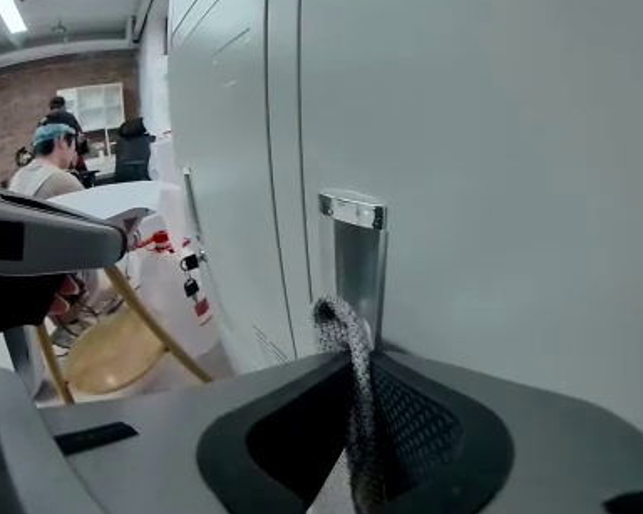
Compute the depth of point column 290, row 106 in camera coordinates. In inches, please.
about 4.8 in
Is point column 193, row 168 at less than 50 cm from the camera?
yes
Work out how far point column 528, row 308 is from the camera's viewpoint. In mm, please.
about 69 mm
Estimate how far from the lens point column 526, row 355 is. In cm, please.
about 7.5 cm
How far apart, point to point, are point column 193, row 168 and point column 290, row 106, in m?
about 0.212 m
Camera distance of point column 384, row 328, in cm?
about 12.7 cm
